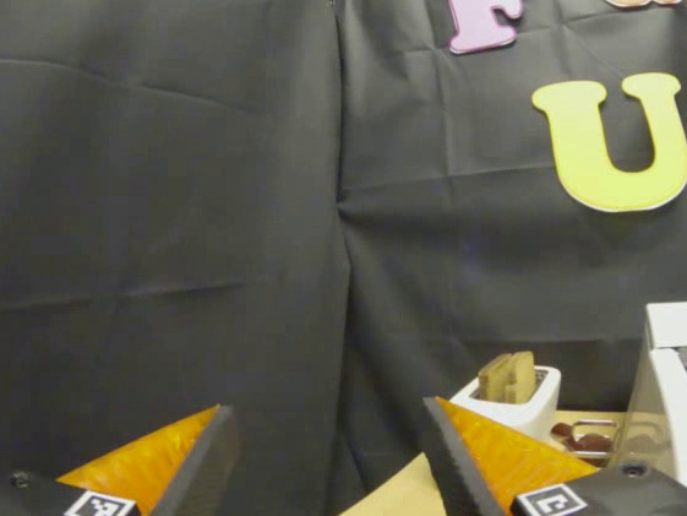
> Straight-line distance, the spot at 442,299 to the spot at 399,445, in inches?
19.6 in
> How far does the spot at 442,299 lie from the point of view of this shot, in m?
0.858 m
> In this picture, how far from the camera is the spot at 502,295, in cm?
78.6 cm
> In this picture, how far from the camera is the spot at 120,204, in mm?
540 mm
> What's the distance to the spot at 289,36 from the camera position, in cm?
86.4 cm
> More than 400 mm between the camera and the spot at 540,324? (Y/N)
Y
